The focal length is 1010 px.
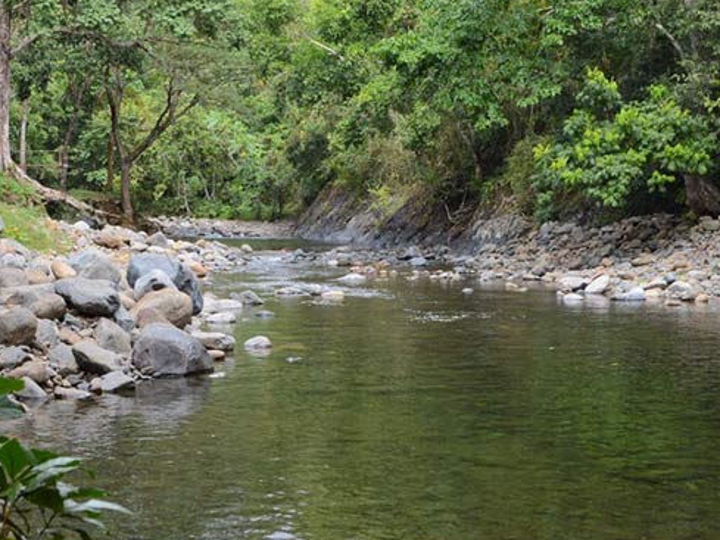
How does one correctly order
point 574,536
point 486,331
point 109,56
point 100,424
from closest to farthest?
point 574,536 < point 100,424 < point 486,331 < point 109,56

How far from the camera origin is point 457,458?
6.99 meters

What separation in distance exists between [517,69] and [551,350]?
11.5m

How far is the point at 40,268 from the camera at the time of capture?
13170 mm

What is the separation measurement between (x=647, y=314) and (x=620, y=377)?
552 cm

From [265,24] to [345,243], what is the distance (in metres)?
8.16

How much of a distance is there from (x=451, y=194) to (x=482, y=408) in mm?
21773

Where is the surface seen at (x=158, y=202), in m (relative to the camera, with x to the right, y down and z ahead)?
(-9.06, -3.04, 45.14)

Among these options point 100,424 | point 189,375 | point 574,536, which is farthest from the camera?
point 189,375

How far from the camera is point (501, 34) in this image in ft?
71.3

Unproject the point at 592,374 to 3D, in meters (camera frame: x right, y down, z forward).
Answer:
(2.32, 1.04, 10.17)

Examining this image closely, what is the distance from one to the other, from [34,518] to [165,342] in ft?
16.8

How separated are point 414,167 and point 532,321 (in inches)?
673

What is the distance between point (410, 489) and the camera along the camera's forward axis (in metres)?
6.31

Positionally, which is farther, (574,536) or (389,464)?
(389,464)

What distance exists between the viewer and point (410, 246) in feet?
97.3

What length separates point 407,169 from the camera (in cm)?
3165

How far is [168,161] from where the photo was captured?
43487 millimetres

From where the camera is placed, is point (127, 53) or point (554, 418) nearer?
point (554, 418)

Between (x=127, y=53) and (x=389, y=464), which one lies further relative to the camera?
(x=127, y=53)

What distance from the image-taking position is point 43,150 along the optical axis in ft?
136

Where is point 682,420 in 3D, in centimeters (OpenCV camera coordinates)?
(257, 120, 812)

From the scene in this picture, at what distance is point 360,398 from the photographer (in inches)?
358
